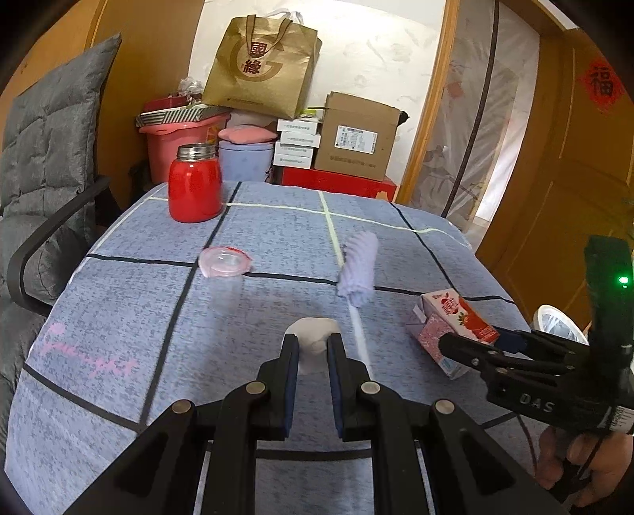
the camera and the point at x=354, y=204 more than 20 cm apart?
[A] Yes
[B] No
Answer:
[A] Yes
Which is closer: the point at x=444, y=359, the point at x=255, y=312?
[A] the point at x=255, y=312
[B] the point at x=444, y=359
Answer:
[B] the point at x=444, y=359
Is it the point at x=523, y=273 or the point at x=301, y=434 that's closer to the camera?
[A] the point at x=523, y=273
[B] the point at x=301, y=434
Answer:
[B] the point at x=301, y=434
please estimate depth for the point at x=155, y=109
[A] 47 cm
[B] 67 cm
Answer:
[A] 47 cm
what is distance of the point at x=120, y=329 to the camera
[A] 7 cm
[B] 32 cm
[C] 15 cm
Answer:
[C] 15 cm
